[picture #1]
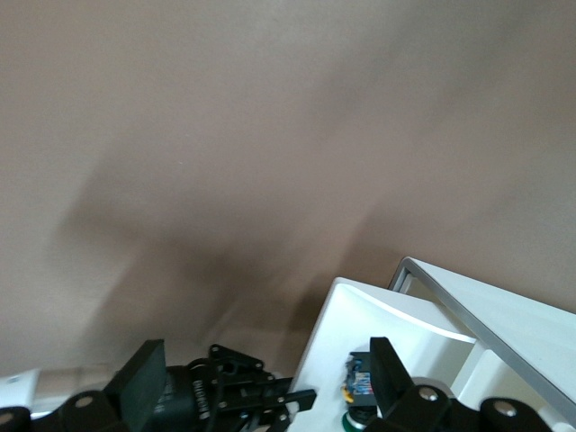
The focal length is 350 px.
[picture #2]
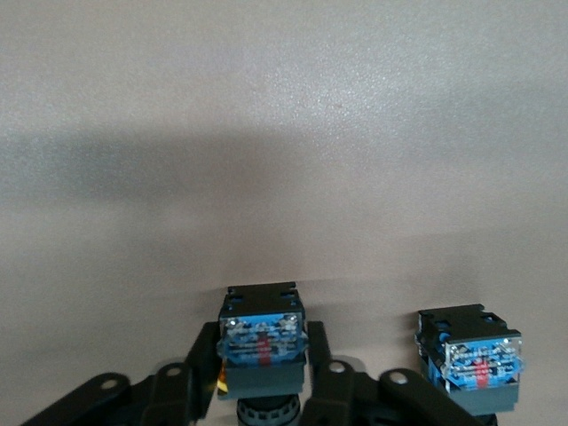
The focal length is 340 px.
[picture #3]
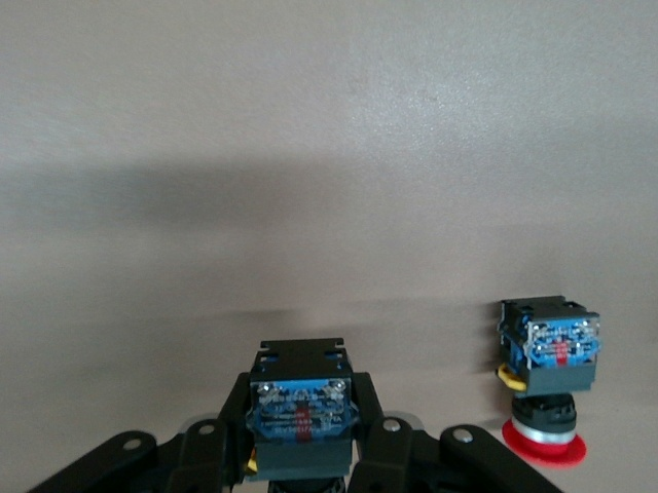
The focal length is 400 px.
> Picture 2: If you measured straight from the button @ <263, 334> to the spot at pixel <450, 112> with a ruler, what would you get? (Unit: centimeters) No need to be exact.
12
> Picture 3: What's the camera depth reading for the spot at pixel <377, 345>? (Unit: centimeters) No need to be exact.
21
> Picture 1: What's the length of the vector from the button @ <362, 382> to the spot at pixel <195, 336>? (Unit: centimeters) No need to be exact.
20
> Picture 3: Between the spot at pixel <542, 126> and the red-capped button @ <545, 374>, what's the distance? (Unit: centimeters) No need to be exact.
11
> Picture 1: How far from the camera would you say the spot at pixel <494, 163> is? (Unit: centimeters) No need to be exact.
39
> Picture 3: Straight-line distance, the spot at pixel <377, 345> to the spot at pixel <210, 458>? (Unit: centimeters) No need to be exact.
12
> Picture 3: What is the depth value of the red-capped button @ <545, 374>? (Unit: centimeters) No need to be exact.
18
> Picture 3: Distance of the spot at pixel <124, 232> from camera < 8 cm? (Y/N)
N
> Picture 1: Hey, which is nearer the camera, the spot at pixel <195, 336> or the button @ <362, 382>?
button @ <362, 382>
